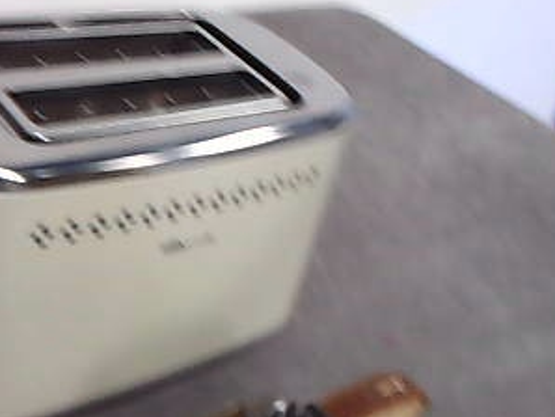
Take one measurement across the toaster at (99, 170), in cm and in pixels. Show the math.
True size ≈ 21.4 cm
Edges: (92, 15), (110, 393)
Size in the image = √((110 - 92)² + (393 - 15)²) = 378 px
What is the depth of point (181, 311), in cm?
46.4
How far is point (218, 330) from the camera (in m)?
0.50
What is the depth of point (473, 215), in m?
0.77
